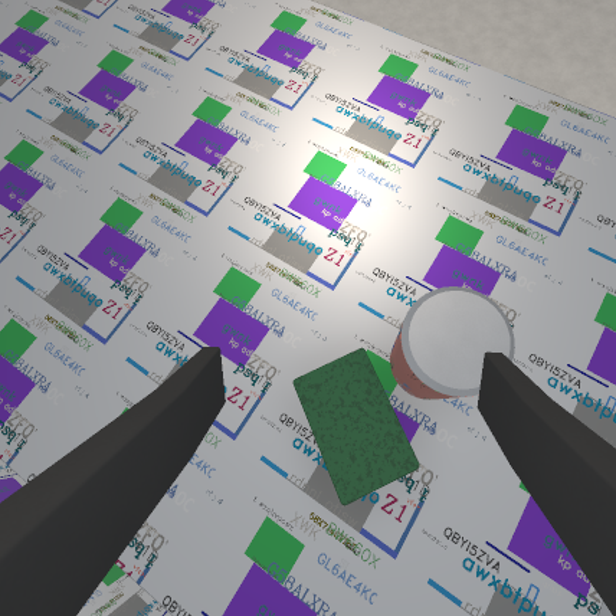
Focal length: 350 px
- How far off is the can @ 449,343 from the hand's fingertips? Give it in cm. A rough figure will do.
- Around 10 cm.
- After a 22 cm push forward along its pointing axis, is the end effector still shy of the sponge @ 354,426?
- No.
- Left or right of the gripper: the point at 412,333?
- Right.
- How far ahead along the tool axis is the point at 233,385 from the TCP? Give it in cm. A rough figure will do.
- Around 18 cm.
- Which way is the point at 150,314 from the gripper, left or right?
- Left.
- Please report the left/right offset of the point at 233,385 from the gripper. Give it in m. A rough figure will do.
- Left 0.11 m.
